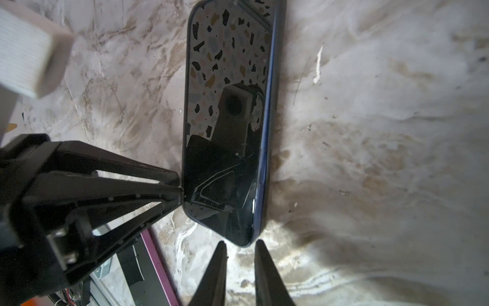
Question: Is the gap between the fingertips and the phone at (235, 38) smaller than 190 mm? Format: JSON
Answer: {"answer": true}

